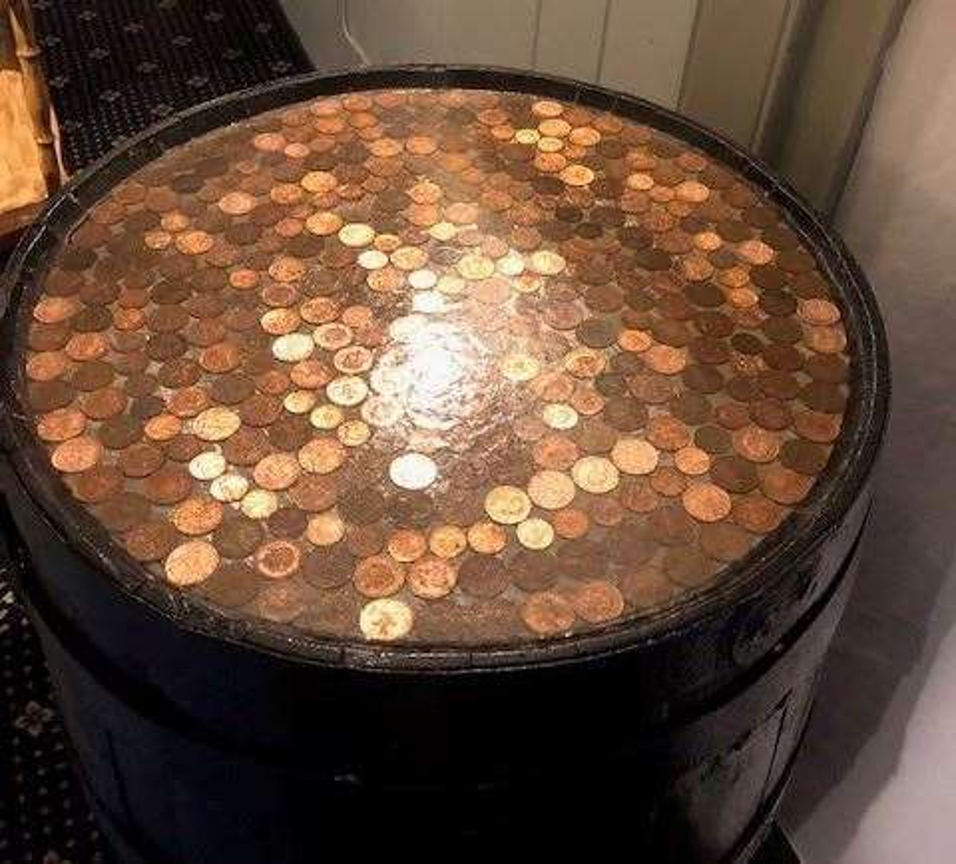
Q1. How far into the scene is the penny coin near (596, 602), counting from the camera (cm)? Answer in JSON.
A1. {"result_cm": 86.6}

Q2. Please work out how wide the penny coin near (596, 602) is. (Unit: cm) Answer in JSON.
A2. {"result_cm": 2.6}

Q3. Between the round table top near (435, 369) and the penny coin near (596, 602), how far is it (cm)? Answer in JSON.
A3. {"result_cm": 18.5}

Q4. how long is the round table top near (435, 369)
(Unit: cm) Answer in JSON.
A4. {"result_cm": 46.8}

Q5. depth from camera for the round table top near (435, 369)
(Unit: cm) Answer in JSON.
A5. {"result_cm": 97.8}

